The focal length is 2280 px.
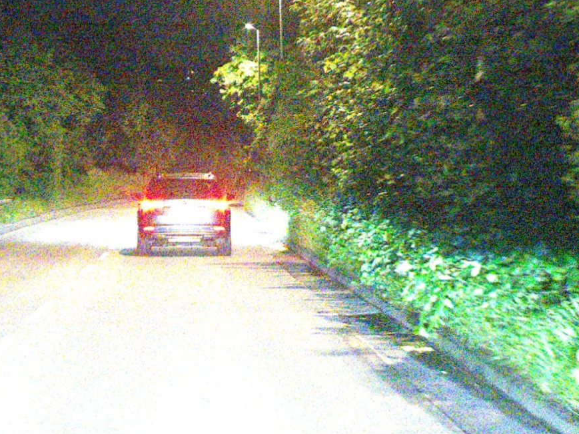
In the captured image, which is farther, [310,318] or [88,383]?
[310,318]

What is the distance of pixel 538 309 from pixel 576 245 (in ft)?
3.53

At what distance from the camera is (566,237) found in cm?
1467

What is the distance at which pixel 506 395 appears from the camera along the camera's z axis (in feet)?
53.0

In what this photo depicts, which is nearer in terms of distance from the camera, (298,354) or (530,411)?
(530,411)

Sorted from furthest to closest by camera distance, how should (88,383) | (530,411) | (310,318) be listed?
(310,318) > (88,383) > (530,411)

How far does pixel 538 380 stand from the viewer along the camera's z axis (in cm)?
1573

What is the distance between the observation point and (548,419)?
1453cm

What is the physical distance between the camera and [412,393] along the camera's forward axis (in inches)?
642

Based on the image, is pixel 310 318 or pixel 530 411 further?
pixel 310 318

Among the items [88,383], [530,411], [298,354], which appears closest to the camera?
[530,411]

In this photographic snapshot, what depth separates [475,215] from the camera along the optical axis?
1597cm

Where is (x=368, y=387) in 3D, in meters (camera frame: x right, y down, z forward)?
(0.58, 1.24, 16.79)

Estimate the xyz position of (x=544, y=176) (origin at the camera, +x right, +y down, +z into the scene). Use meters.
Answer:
(1.69, -0.27, 15.26)

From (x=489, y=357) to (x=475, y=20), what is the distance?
9.74 feet

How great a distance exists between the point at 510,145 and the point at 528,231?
85cm

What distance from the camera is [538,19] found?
15.9 meters

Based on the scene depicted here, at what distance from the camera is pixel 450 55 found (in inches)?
727

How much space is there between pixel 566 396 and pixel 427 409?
124cm

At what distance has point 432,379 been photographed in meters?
17.4

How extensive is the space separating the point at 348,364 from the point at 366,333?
12.7 ft

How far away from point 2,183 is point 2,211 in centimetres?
274

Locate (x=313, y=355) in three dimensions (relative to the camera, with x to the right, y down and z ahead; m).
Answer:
(0.21, 1.19, 19.89)
